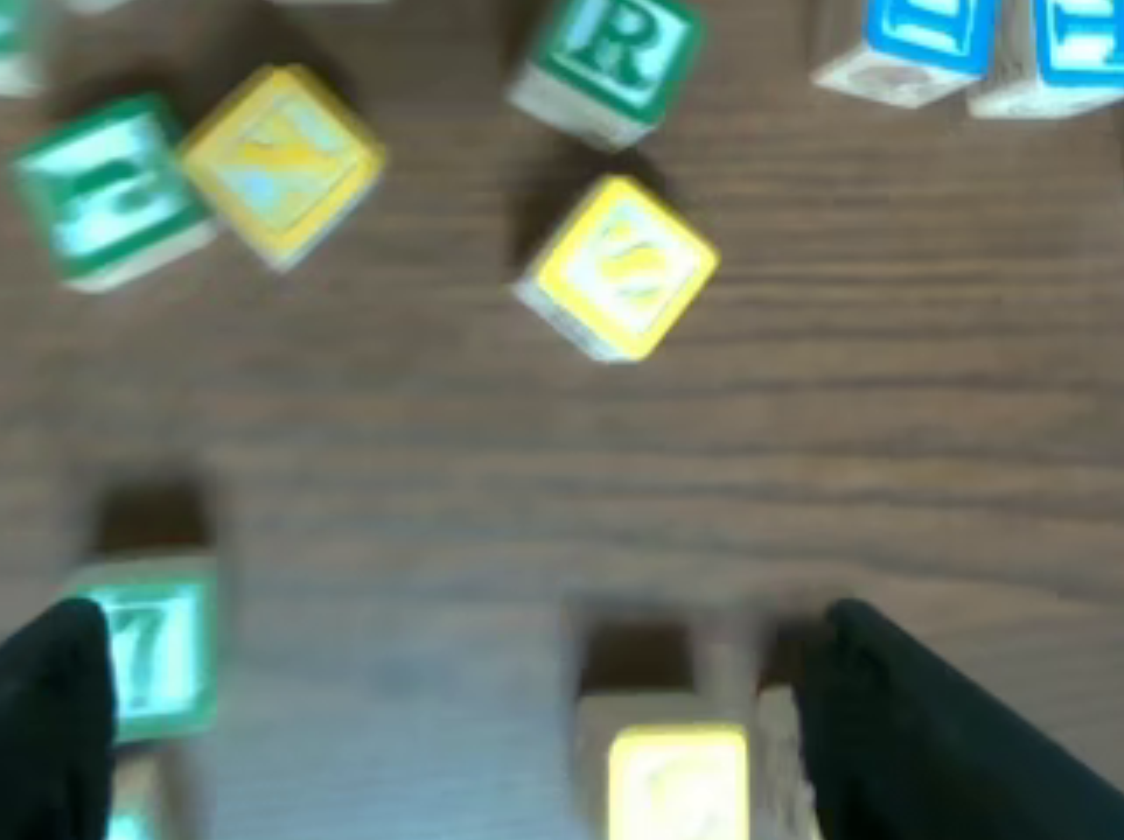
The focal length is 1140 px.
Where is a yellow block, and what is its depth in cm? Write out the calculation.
Pixel: (281, 155)
Endpoints: (224, 104), (341, 220)
Size in the image = sqrt((341 - 224)^2 + (220 - 104)^2) = 165 px
Actual size ≈ 3.4 cm
Depth = focal length * actual size / size in the image = 1140 * 3.4 / 165 = 23.5 cm
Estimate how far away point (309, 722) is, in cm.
25.6
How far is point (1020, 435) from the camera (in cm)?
28.7
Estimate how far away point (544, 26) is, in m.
0.256
